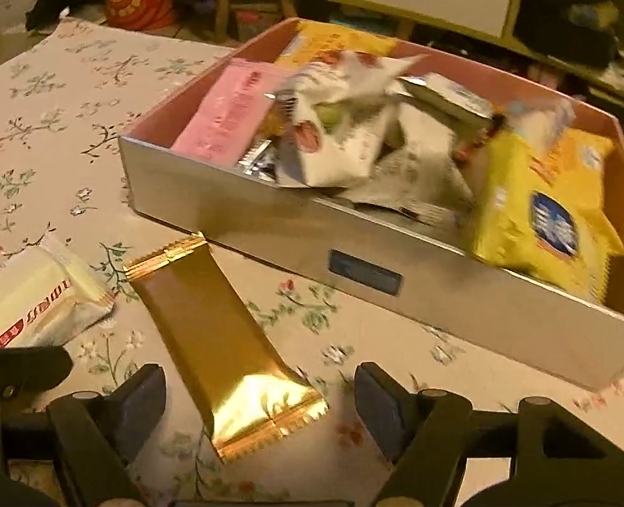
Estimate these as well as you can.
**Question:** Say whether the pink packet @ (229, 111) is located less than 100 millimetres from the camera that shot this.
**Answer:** nope

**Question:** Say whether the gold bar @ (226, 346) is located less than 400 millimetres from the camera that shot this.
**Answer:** yep

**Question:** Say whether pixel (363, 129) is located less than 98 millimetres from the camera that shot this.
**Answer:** nope

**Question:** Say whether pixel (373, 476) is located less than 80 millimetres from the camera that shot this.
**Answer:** nope

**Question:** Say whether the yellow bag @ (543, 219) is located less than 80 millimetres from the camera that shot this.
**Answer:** nope

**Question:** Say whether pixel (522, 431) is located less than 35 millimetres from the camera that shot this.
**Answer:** nope

